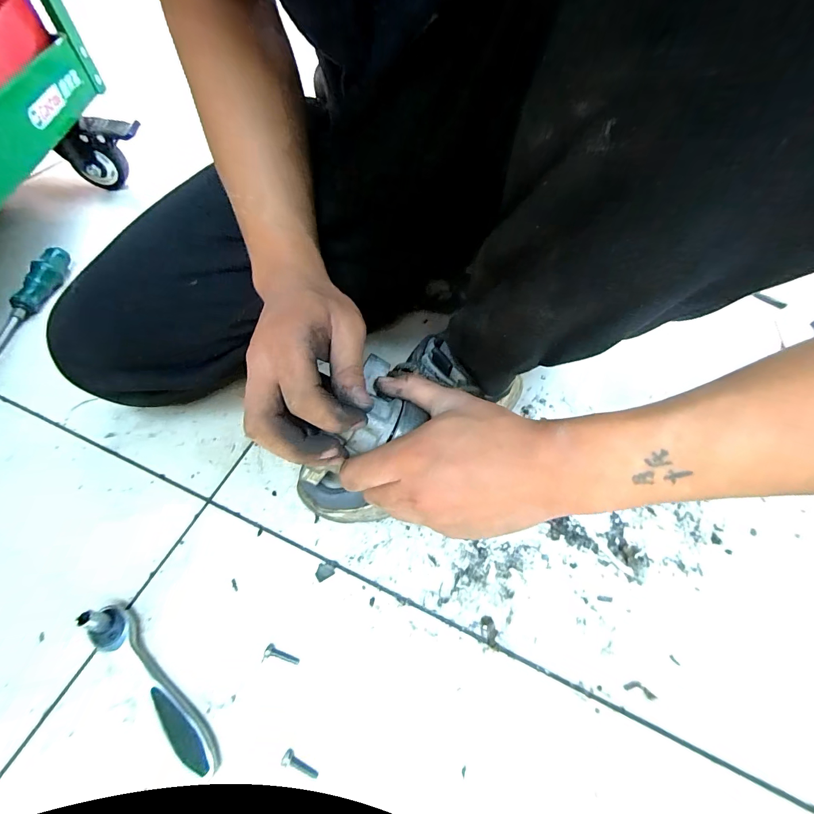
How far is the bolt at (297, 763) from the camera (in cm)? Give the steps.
Edges: (285, 752), (316, 778)
Physical size across the line of sight ≈ 2.9 cm
Apparent size = √((316 − 285)² + (778 − 752)²) = 40 px
Focal length ≈ 370 px
Distance from the camera = focal length × physical size ÷ apparent size = 370 × 2.9 ÷ 40 = 26.8 cm
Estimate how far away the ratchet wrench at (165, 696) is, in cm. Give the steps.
Edges: (99, 609), (219, 767)
Physical size across the line of sight ≈ 14.6 cm
Apparent size = √((219 − 99)² + (767 − 609)²) = 198 px
Distance from the camera = focal length × physical size ÷ apparent size = 370 × 14.6 ÷ 198 = 27.3 cm
